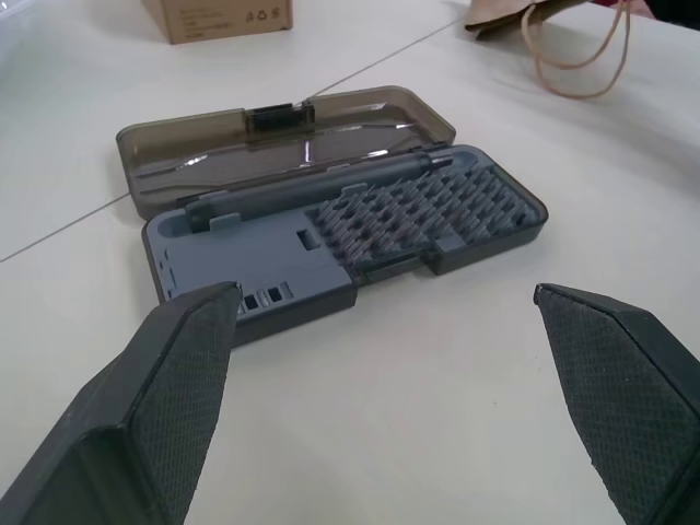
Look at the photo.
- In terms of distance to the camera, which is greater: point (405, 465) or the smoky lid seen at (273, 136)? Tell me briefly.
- The smoky lid seen at (273, 136) sits farther back.
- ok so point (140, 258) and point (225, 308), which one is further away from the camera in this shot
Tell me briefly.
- Point (140, 258) is farther.
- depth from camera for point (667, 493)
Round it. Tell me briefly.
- Looks like 6 cm.
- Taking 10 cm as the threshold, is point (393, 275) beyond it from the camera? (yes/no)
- Yes
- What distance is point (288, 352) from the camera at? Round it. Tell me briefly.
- Its depth is about 19 cm.
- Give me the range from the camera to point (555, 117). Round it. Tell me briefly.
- 35 cm.
